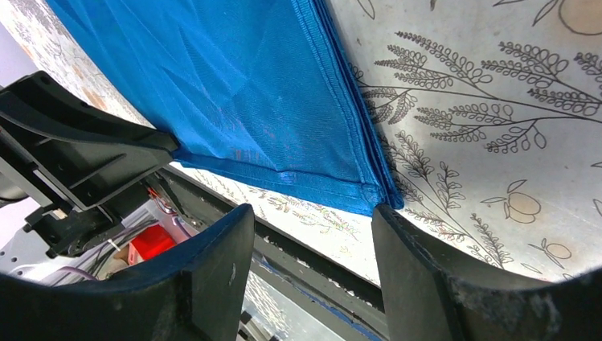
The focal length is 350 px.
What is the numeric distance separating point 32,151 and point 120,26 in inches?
4.36

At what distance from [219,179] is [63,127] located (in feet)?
0.40

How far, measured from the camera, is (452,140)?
10.9 centimetres

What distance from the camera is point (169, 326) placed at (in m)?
0.07

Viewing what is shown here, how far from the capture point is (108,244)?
86.0 centimetres

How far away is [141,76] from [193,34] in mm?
104

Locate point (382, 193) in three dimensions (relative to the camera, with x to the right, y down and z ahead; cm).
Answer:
(3.5, 1.0, 14.6)

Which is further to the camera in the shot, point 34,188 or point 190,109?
point 34,188

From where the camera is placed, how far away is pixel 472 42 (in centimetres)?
8.6

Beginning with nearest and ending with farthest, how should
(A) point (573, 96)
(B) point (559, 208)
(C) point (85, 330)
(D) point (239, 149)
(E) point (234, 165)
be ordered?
(C) point (85, 330), (A) point (573, 96), (B) point (559, 208), (D) point (239, 149), (E) point (234, 165)

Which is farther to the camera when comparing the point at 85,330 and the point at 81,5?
the point at 81,5

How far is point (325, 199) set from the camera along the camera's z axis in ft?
0.60

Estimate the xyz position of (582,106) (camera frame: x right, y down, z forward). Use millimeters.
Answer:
(66, -15, 78)

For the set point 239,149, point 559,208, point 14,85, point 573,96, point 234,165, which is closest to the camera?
point 573,96

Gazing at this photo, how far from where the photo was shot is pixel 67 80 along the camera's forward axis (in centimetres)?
50.9

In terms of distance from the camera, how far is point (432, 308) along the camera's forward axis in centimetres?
7.3

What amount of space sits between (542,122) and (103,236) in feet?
1.81

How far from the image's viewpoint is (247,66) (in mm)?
161

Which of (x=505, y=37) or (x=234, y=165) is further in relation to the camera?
(x=234, y=165)

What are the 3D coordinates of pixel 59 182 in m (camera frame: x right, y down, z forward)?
(-0.182, 0.009, 0.267)

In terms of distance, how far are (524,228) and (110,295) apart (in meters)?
0.12

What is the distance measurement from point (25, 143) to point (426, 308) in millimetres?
286

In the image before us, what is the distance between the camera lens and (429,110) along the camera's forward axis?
0.11 meters
